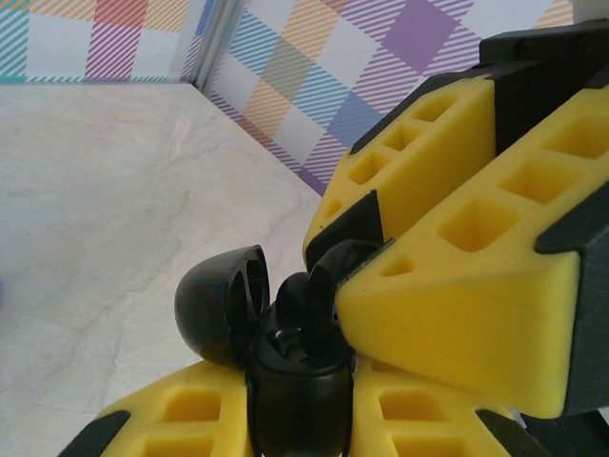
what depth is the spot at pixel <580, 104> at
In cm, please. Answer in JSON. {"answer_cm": 6.8}
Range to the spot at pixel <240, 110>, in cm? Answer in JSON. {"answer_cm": 79.8}
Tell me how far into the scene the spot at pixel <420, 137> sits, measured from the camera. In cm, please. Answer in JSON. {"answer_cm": 9.0}
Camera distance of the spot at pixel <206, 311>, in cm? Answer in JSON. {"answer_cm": 6.8}
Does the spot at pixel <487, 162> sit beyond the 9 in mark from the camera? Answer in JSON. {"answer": false}
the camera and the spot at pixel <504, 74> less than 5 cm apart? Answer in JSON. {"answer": false}
